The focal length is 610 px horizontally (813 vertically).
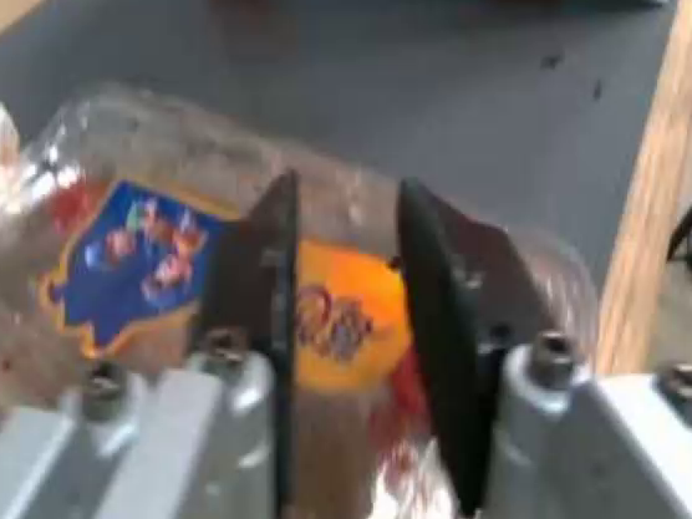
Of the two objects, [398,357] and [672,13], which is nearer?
[398,357]

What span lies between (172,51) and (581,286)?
0.250 m

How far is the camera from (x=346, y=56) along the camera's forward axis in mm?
319

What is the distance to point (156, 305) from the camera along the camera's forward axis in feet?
0.625

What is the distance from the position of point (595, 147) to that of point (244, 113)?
0.161 meters

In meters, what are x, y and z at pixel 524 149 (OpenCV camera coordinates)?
(0.074, -0.035, 0.257)

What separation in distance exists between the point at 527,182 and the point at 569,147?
2.5cm

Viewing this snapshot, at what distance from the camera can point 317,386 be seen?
0.556 ft

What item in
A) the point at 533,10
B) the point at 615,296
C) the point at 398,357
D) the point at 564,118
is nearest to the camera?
the point at 398,357

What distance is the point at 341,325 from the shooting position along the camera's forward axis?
0.579 feet

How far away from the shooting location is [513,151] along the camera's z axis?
258mm

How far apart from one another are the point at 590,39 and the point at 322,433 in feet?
0.712

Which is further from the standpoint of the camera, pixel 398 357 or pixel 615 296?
pixel 615 296

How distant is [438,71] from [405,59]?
0.068ft

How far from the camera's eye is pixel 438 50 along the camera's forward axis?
31.0cm

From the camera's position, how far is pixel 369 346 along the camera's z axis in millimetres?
173

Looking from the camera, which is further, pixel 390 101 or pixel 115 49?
pixel 115 49

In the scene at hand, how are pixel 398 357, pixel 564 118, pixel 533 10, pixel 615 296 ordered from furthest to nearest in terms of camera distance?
pixel 533 10, pixel 564 118, pixel 615 296, pixel 398 357

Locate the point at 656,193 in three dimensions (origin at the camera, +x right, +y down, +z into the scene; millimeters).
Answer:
(116, -19, 236)

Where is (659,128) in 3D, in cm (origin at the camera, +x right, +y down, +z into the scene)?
(12.9, -4.1, 25.8)

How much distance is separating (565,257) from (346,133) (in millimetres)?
107

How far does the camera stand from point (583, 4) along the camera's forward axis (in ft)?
1.044

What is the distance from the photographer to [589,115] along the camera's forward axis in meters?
0.265
